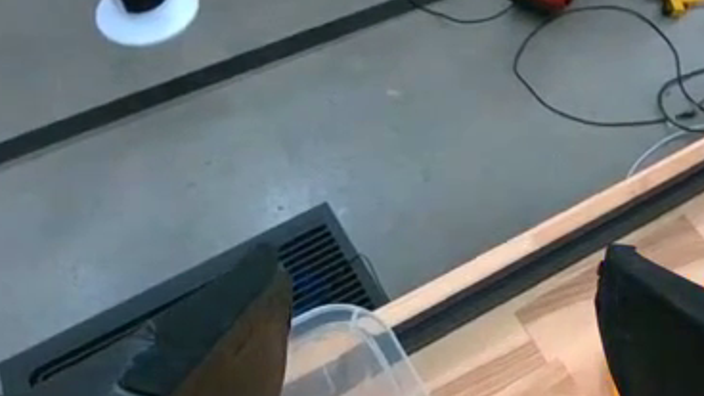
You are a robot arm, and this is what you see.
Distance from camera to the point at (404, 331): does it exceed 0.2 m? True or false?

True.

Please tell me the depth of the point at (393, 169) as seen from the camera. No need to be exact.

1.5 m.

At what distance from the camera does the point at (599, 111) appear? No need to be exact.

1.6 m.

Straight-line distance, the point at (393, 169) to the point at (471, 169)? No need to be exact.

0.2 m.

How much farther into the scene does the point at (634, 88) lie than the point at (680, 347)? No need to be exact.

1.5 m.

Does the gap between the lens and the point at (471, 169) exceed 0.7 m? True or false?

True.

Estimate depth: the point at (270, 297). No need to be exact.

0.1 m.

Measure the straight-line distance from the point at (404, 331) to the point at (680, 347). No need to be exact.

0.4 m.

